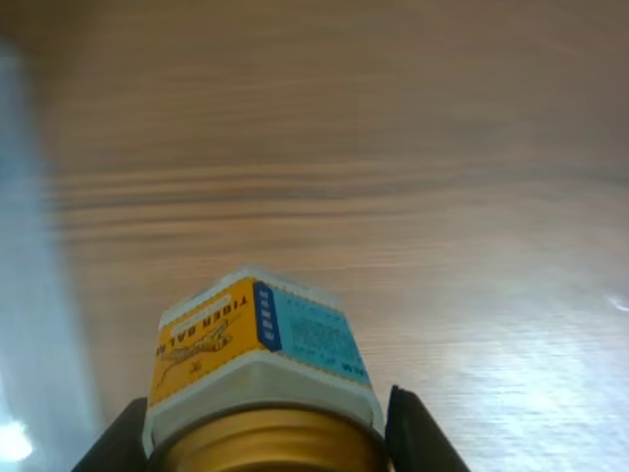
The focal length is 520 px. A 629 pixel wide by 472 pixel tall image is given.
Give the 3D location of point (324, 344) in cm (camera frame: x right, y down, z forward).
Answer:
(0.1, 1.9, 9.0)

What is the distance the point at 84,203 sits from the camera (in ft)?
0.862

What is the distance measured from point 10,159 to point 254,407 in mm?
248

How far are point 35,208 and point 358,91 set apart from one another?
0.596 feet

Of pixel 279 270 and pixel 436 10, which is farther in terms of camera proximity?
pixel 279 270

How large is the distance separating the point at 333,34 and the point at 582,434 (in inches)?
9.95

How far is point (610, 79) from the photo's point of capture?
0.258 m

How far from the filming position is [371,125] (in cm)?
25.9

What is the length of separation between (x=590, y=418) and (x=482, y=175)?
0.491 ft

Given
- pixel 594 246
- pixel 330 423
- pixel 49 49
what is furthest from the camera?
pixel 594 246

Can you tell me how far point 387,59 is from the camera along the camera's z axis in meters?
0.252

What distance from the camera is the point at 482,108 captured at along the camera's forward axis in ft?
0.849

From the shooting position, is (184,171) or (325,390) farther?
(184,171)

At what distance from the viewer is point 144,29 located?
0.243m

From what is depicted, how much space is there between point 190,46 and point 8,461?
0.910ft

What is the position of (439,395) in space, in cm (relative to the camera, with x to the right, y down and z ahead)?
(6.8, 8.8, 29.5)

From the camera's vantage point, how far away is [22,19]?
0.785 ft

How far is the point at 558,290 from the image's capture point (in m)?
0.282

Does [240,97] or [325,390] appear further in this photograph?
[240,97]

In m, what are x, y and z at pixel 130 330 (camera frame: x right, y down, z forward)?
(-0.105, 0.054, 0.281)

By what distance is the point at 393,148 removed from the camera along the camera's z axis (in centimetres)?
26.2

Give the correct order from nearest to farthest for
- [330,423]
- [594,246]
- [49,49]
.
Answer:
[330,423] → [49,49] → [594,246]

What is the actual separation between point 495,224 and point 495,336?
61 millimetres
